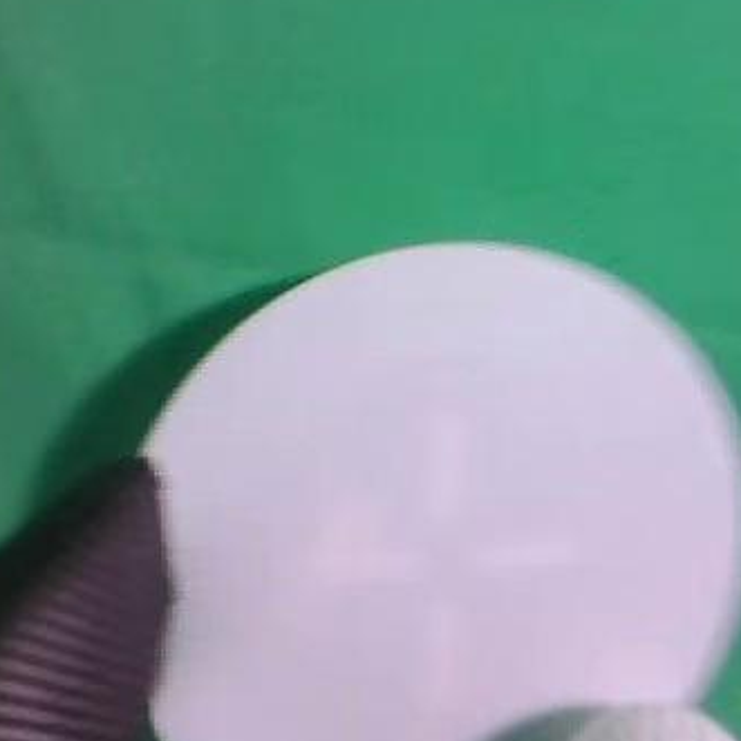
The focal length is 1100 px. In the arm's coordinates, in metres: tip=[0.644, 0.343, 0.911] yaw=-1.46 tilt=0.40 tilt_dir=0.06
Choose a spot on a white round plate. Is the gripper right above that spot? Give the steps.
White round plate: at (460, 498)
Spot straight below the gripper: (480, 430)
Gap right in the image ≈ -0.005 m
Gap up in the image ≈ -0.014 m
Image right, in the arm's axes = (cos(yaw), sin(yaw)) = (cos(-1.46), sin(-1.46)) = (0.111, -0.994)
Image up, in the arm's axes = (-sin(yaw), cos(yaw)) = (0.994, 0.111)
Move = gap right × image right + gap up × image up = -0.005 × (0.111, -0.994) + (-0.014) × (0.994, 0.111) = (-0.014, 0.003) m
New position = tip + move = (0.644, 0.343) + (-0.014, 0.003) = (0.630, 0.346) m
Length of the move = √((-0.014)² + 0.003²) = 0.014 m
Lined up (within 0.02 m)? 0.014 < 0.02, so yes
